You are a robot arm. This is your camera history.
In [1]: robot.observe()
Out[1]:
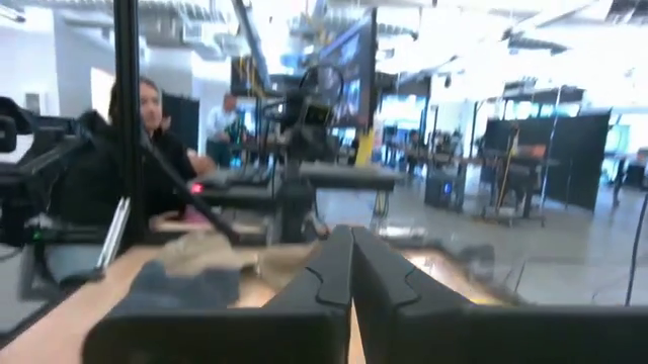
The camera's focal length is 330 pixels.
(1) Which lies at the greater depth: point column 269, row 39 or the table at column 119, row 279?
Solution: point column 269, row 39
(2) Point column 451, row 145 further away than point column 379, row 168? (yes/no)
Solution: Yes
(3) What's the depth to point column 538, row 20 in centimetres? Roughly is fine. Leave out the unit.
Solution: 399
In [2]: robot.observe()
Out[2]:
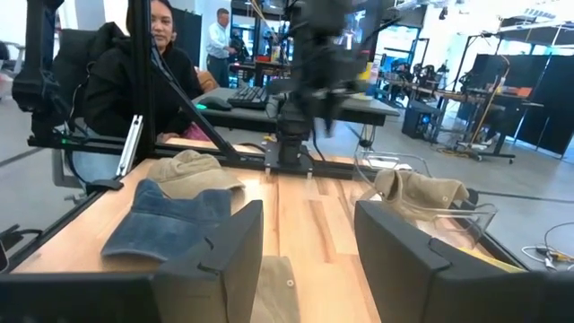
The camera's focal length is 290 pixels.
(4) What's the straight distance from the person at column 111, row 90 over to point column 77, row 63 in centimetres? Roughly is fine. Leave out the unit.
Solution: 23
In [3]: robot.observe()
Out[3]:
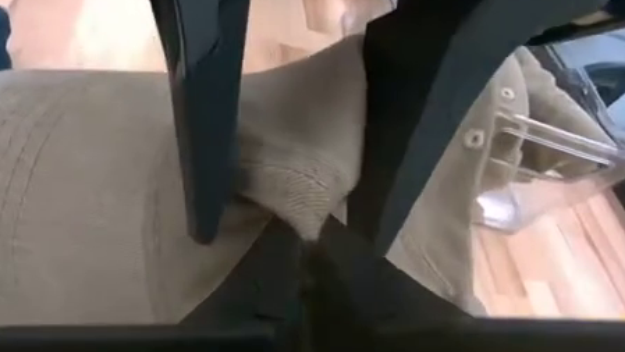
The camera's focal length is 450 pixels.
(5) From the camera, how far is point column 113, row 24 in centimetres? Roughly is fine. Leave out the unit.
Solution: 31
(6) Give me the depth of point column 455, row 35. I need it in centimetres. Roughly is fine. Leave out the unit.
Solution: 10
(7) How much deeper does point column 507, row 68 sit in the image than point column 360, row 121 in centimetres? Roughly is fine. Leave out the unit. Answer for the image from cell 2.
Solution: 286
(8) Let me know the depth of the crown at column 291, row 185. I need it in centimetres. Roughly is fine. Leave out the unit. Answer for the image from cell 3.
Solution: 10
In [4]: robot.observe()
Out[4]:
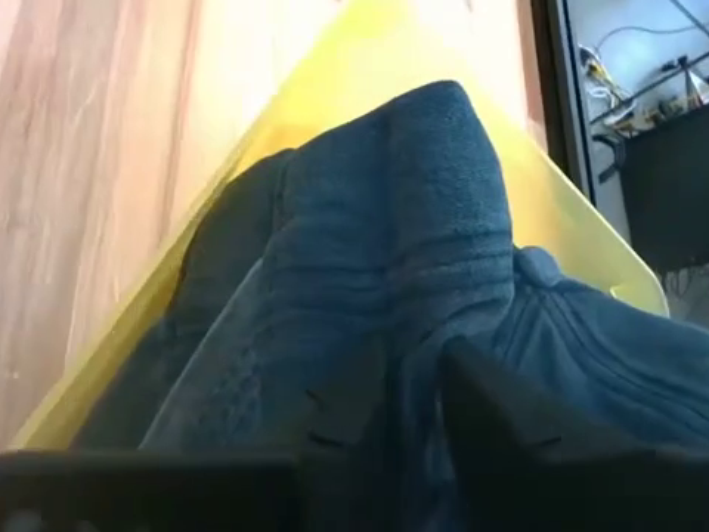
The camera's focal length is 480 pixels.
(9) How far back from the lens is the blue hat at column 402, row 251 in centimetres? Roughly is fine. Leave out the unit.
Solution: 11
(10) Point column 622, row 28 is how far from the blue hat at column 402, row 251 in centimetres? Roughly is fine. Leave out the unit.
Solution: 306
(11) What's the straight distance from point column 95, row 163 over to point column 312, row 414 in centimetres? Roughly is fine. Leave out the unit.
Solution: 13
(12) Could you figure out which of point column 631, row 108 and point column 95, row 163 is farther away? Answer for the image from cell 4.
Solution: point column 631, row 108
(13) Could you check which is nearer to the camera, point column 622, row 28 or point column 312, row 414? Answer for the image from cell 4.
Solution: point column 312, row 414
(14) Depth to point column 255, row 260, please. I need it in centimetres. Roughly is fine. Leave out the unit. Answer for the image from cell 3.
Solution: 8
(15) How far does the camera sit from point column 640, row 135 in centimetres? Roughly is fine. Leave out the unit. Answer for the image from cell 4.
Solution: 214
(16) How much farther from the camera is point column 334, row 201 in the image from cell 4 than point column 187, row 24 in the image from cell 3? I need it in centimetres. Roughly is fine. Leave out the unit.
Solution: 3
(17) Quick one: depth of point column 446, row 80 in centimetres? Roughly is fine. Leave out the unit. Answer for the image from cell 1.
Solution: 479
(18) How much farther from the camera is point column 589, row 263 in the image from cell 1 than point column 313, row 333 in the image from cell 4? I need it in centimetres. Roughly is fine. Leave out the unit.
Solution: 302
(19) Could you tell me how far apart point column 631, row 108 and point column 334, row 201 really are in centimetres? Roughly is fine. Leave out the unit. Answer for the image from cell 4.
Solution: 274
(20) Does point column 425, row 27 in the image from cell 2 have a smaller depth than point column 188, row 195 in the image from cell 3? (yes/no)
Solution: No
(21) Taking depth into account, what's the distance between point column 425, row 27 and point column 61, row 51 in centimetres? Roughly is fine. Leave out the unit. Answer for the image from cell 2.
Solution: 518
